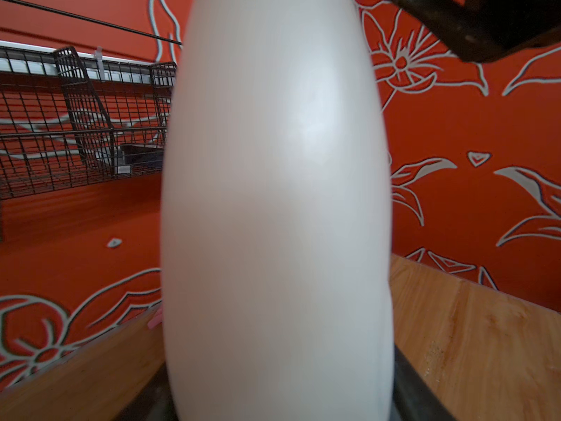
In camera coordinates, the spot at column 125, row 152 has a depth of 0.303 meters.
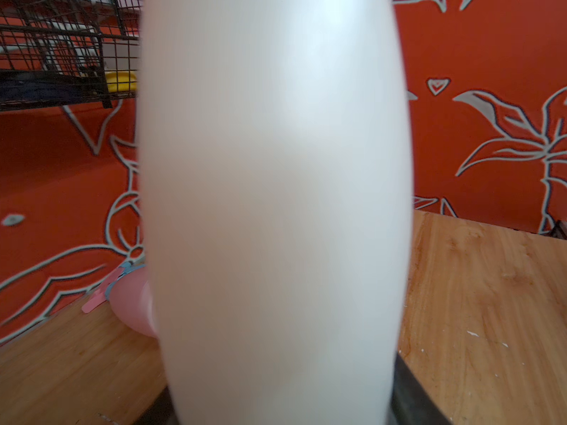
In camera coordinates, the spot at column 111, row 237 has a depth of 0.446 meters.
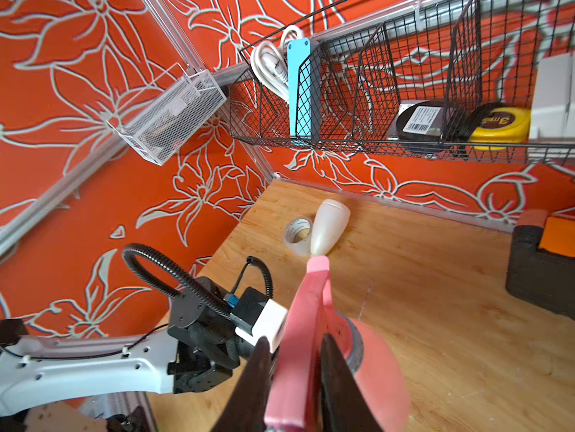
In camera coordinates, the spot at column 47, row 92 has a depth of 0.556 meters.
